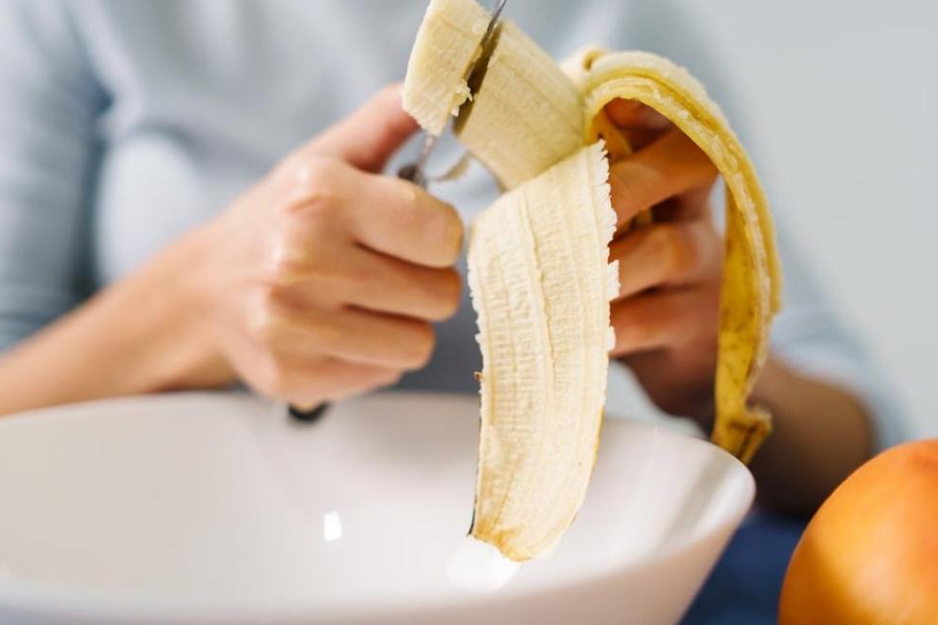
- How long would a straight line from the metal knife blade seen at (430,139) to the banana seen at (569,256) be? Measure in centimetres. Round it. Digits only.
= 7
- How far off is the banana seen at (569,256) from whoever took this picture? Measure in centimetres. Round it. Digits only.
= 44
